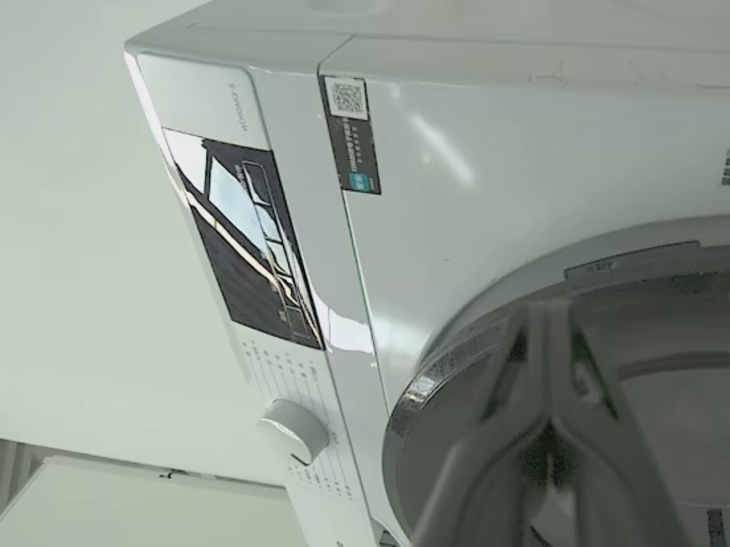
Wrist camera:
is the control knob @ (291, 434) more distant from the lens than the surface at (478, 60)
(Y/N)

Y.

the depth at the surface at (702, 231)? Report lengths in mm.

298

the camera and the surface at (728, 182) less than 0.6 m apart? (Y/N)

Y.

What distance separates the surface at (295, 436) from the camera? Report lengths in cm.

54.1

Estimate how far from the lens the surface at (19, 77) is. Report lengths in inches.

48.5

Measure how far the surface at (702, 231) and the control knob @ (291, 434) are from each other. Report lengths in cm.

36.0

